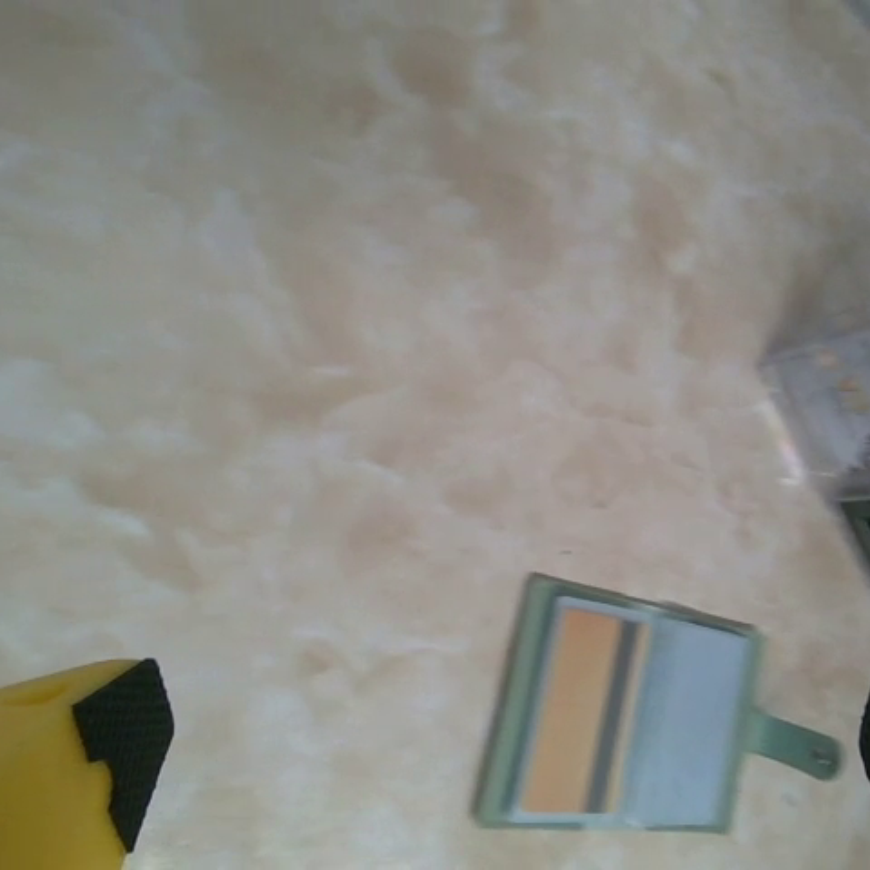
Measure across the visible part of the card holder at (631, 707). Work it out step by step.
True span ≈ 10.6 cm
Edges: (646, 830), (695, 610)
Apparent span = √((695 − 646)² + (830 − 610)²) = 225 px
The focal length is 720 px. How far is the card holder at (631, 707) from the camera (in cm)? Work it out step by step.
Distance from the camera = focal length × true span / apparent span = 720 × 10.6 / 225 = 33.9 cm
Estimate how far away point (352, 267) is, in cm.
27.1
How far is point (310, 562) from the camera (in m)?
0.26
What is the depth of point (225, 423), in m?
0.24
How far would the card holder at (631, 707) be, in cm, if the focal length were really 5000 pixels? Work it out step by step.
Distance from the camera = focal length × true span / apparent span = 5000 × 10.6 / 225 = 235.6 cm
